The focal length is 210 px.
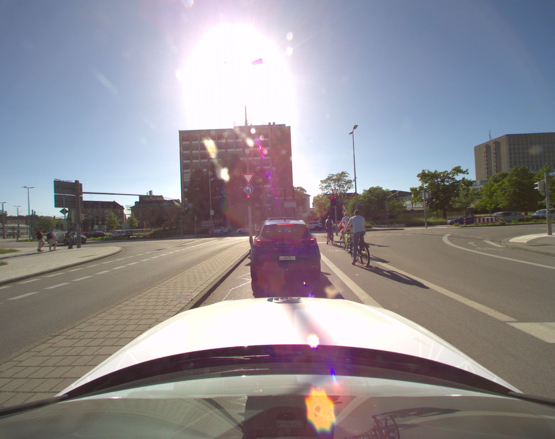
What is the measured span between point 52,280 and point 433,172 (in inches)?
2230

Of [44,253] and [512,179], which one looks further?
[512,179]

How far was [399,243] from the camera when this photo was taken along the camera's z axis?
11824 mm

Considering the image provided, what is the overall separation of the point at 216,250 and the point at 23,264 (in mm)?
9558

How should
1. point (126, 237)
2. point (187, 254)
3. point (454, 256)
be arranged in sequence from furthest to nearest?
point (126, 237) > point (187, 254) > point (454, 256)

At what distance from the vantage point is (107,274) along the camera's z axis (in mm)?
6841

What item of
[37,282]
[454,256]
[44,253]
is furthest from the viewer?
[44,253]

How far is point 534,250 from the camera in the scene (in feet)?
27.1

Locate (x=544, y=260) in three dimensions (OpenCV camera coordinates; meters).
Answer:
(8.77, 1.38, 6.92)

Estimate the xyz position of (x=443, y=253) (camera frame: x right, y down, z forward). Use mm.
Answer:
(6736, 1425, 8643)

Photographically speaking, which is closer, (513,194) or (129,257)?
(129,257)

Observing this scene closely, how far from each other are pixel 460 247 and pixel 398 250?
3227 millimetres

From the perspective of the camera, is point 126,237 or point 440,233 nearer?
point 440,233

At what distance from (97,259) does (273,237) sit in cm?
1096

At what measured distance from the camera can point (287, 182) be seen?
262 feet

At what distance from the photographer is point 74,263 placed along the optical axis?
911cm

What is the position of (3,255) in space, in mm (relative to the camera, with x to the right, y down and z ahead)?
(-20755, 2746, 15521)

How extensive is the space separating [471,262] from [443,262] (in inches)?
34.5

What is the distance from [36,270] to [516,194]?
71409mm

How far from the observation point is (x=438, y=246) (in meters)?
10.4

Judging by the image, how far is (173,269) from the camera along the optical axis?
272 inches

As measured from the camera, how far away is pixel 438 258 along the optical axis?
24.9ft

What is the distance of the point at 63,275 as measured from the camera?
7.06 m
